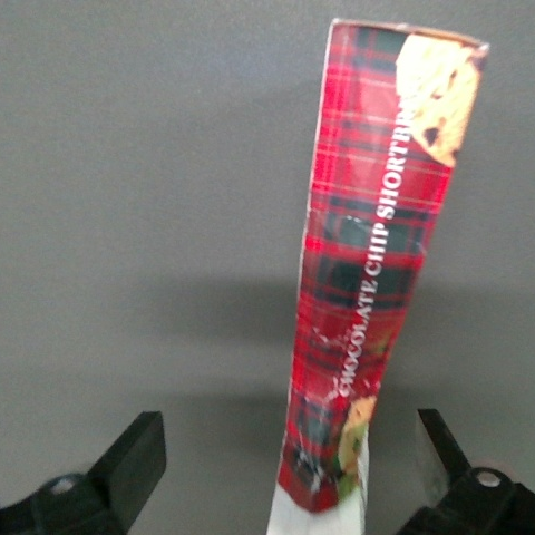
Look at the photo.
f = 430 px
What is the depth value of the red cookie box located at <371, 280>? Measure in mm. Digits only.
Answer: 129
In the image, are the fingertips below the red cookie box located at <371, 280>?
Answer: yes
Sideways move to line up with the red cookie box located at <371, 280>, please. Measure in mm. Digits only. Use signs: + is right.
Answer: +28
